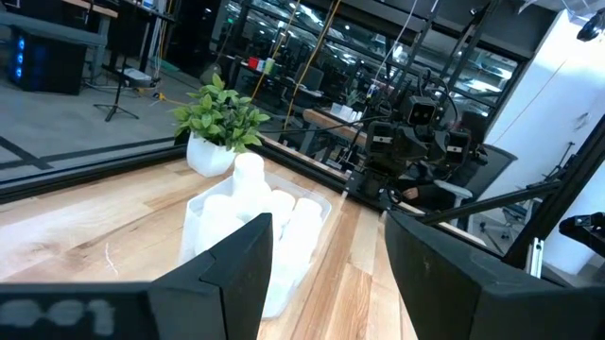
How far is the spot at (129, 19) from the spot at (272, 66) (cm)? ~174.4 centimetres
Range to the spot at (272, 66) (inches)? That's 163.1 inches.
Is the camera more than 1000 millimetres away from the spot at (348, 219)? no
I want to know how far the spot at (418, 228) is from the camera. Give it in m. Looks like 0.089 metres.
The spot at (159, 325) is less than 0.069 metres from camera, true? yes
